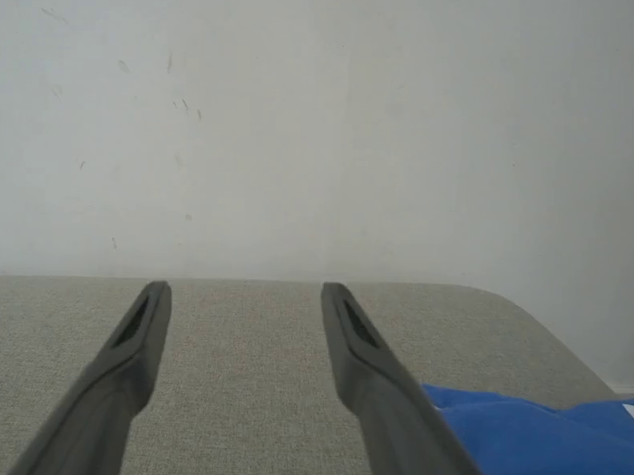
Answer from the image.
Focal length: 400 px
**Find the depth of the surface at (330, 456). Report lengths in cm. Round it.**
27 cm

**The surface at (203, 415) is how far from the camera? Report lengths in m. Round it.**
0.28 m

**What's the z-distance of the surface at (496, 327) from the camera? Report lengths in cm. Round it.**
46 cm

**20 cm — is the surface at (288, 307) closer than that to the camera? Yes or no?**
No

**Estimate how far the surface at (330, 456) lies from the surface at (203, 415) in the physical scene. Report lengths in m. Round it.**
0.09 m

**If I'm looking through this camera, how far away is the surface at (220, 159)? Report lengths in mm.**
551 mm

